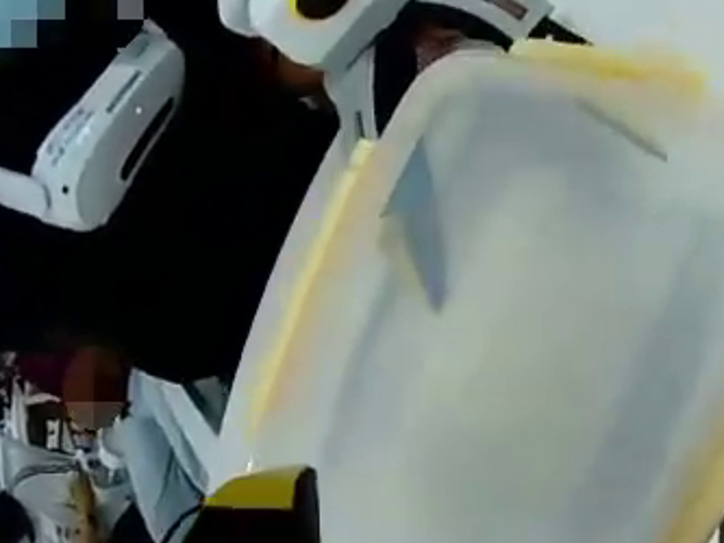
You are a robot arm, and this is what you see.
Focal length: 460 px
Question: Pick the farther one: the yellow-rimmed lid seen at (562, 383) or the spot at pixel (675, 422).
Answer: yellow-rimmed lid seen at (562, 383)

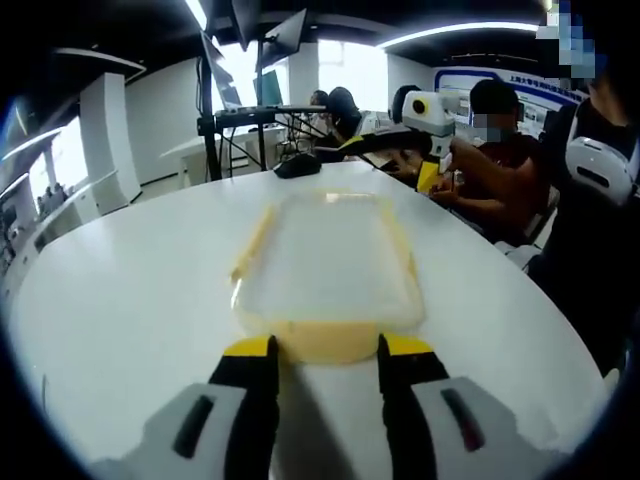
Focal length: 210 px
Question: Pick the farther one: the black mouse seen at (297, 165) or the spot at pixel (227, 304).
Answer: black mouse seen at (297, 165)

